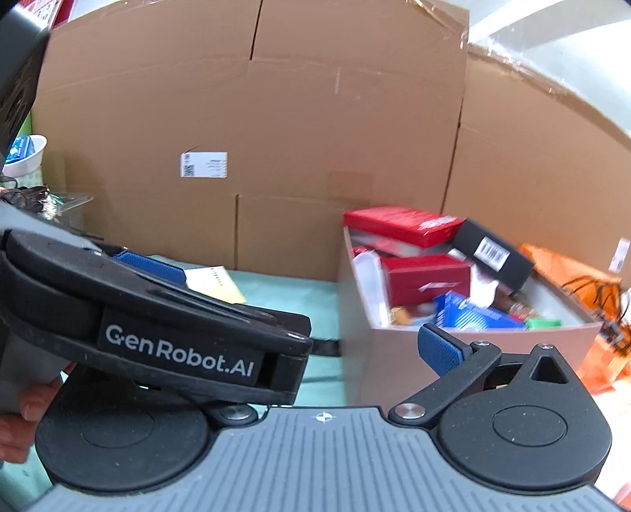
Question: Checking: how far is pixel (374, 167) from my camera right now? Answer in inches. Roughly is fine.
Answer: 17 in

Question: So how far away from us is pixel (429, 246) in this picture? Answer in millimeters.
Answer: 314 mm

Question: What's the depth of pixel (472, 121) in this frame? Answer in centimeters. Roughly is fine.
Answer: 41 cm

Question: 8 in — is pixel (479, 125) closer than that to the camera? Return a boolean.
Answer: false

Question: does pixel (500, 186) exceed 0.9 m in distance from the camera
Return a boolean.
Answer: false

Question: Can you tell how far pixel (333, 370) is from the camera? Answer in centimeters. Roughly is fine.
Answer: 31 cm

